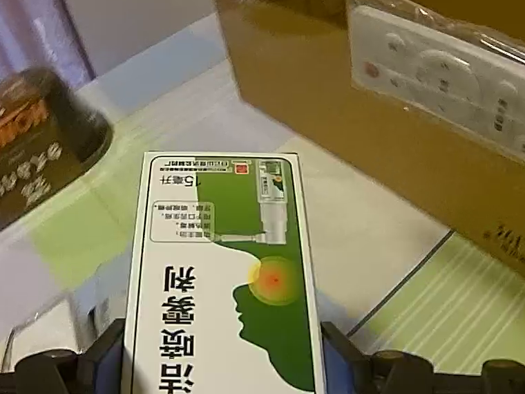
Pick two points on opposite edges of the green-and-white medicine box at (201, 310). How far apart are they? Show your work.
Real size ≈ 5.3 cm
Edges: (127, 307), (317, 317)
Size in pixels = √((317 - 127)² + (317 - 307)²) = 190 px
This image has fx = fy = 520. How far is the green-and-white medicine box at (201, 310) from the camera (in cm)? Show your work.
Depth = focal length × real size / size in pixels = 520 × 5.3 / 190 = 14.5 cm
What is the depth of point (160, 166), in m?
0.172
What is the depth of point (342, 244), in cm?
35.8
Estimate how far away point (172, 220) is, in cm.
15.8
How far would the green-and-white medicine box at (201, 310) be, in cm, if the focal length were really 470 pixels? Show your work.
Depth = focal length × real size / size in pixels = 470 × 5.3 / 190 = 13.1 cm
